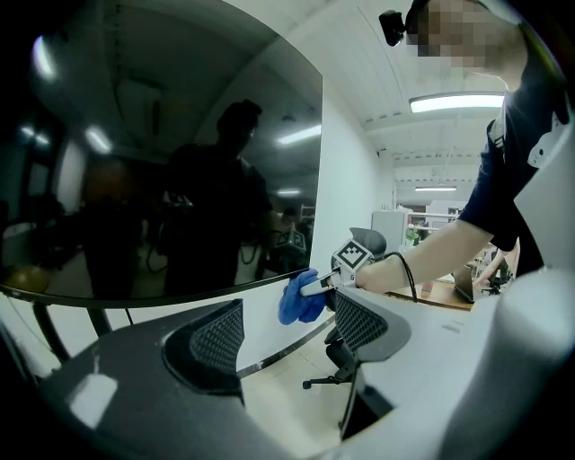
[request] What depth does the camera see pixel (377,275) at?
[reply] 253 millimetres
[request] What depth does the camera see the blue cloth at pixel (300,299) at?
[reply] 301 millimetres
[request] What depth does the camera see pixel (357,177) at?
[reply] 1553 millimetres
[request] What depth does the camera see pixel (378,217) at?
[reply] 1964 millimetres
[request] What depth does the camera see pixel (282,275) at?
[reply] 302 millimetres
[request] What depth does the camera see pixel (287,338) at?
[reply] 922 millimetres
